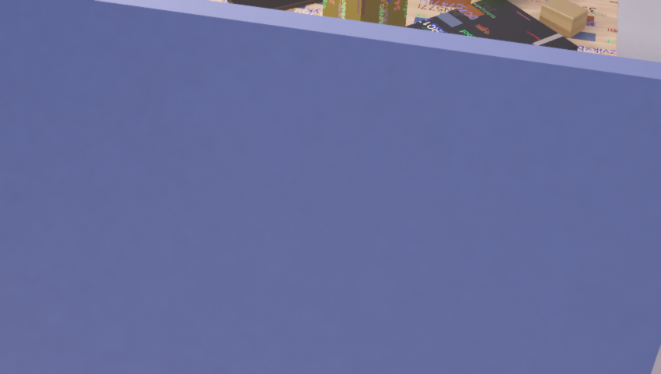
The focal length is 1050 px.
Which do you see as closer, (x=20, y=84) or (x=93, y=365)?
(x=20, y=84)

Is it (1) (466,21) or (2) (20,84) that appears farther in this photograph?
(1) (466,21)

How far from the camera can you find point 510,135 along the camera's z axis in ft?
2.331

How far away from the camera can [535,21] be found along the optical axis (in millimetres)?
1420

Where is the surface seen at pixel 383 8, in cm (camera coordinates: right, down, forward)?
(5.8, -19.7, 115.8)

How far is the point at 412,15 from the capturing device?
1.492 metres

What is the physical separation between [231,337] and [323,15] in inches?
17.68

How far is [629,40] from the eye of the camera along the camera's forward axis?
9.055 ft

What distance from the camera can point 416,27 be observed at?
55.12 inches

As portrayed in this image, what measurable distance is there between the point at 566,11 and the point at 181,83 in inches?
33.09

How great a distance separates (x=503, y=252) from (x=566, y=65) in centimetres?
16.8

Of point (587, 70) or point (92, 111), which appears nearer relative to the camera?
point (587, 70)

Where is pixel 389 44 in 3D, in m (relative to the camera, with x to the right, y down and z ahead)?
(0.038, -0.093, 0.687)

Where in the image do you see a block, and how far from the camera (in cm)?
(563,17), 144.3 cm

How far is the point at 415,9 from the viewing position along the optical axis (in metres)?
1.504

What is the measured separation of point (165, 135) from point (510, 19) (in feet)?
2.508

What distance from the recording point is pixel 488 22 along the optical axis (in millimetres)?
1414

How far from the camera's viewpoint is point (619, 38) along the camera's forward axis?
2768mm
